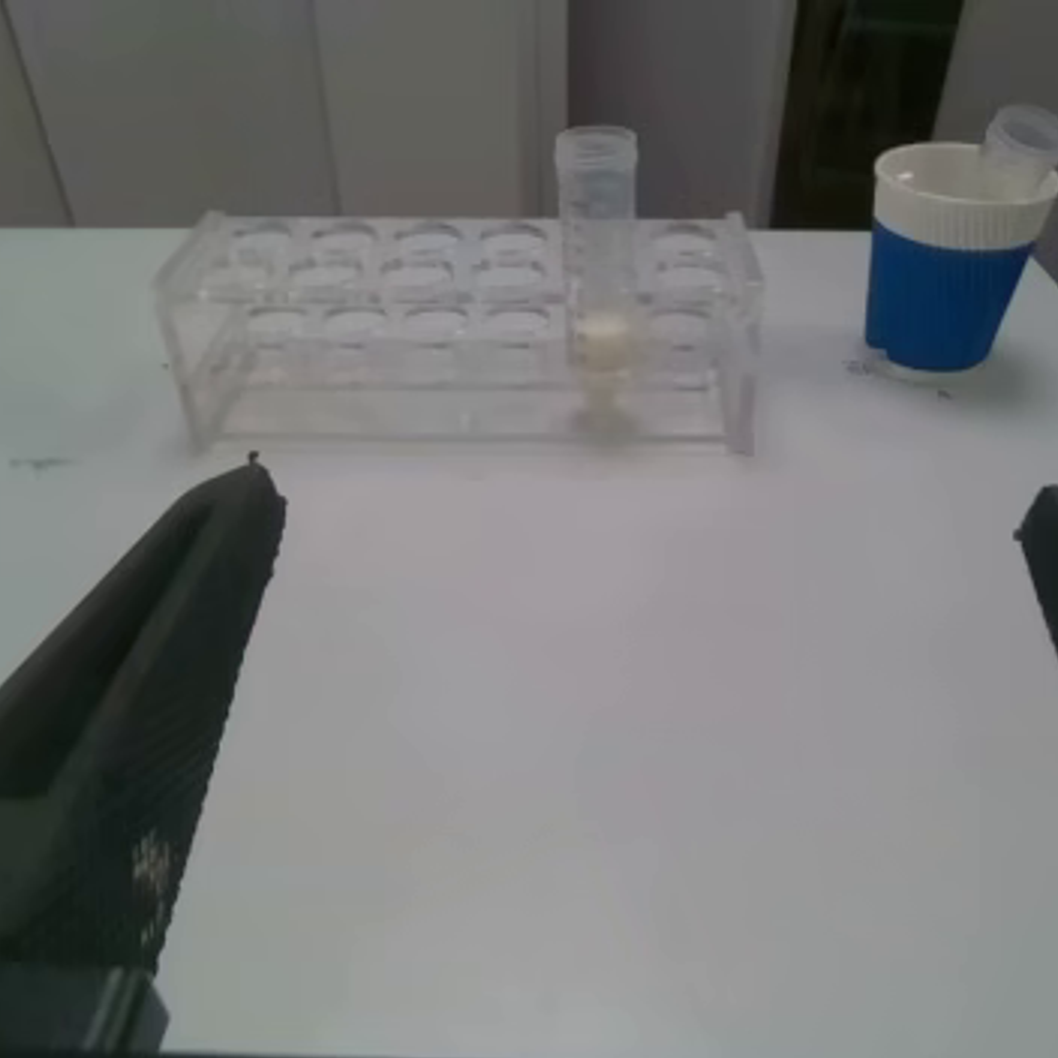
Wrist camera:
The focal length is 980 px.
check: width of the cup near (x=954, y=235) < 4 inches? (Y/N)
Y
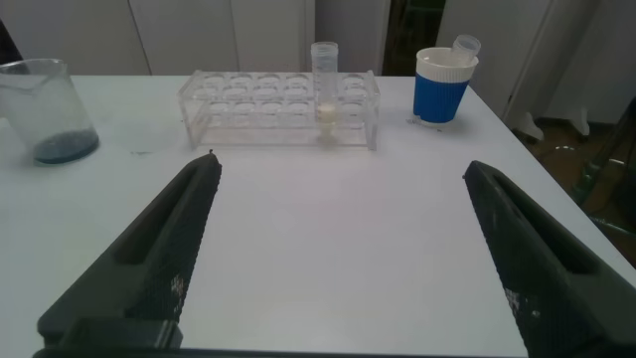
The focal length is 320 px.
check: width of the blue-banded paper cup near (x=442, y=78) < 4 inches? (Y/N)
Y
